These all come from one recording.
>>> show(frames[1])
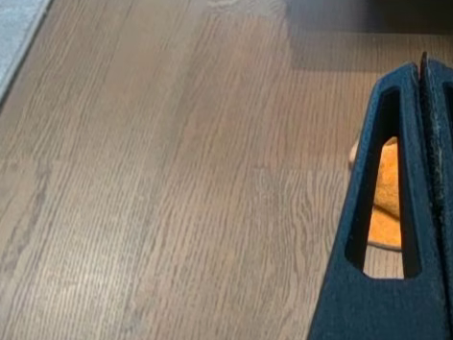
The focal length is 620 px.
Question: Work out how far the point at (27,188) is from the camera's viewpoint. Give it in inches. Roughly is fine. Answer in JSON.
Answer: {"answer_in": 37}

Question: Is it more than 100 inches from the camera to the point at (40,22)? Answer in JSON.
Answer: {"answer": false}

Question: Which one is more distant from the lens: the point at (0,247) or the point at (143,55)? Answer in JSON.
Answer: {"answer": "point at (143,55)"}

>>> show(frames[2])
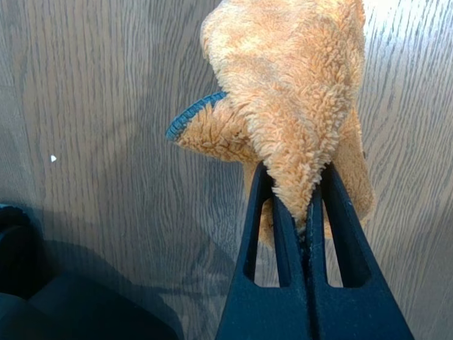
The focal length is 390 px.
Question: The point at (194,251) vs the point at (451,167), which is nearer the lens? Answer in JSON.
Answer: {"answer": "point at (451,167)"}

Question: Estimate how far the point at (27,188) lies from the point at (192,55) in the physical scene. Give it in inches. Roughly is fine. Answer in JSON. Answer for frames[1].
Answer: {"answer_in": 12}

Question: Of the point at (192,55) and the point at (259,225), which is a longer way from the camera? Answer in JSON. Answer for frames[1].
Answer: {"answer": "point at (192,55)"}

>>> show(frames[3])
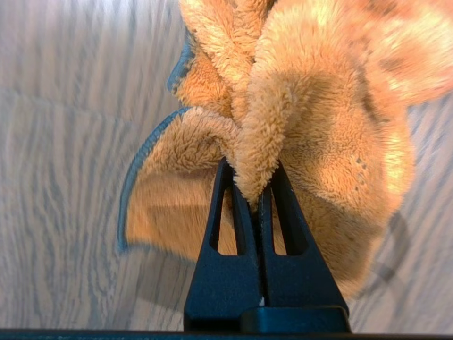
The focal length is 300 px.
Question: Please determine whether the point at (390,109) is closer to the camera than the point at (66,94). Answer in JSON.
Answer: {"answer": true}

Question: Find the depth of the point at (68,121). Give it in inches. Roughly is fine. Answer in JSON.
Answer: {"answer_in": 7}

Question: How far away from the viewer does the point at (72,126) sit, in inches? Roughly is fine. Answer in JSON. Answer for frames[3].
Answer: {"answer_in": 7}

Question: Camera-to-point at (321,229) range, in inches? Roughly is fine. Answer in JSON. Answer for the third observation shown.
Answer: {"answer_in": 6}

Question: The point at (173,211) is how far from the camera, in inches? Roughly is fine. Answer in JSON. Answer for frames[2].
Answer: {"answer_in": 19}

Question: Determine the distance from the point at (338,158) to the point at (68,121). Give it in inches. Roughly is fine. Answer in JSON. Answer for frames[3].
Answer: {"answer_in": 6}

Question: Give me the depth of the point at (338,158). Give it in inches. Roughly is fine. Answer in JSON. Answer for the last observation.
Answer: {"answer_in": 5}

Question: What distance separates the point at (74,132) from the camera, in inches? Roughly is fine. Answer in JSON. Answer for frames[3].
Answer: {"answer_in": 7}

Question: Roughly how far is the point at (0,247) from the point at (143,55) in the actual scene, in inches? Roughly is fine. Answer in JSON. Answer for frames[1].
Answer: {"answer_in": 14}

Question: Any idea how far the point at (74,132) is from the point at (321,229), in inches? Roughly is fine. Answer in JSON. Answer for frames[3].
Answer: {"answer_in": 6}

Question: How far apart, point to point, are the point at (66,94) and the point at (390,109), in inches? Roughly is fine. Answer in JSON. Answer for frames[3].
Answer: {"answer_in": 7}

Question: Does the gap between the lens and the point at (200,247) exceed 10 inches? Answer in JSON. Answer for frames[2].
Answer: {"answer": true}

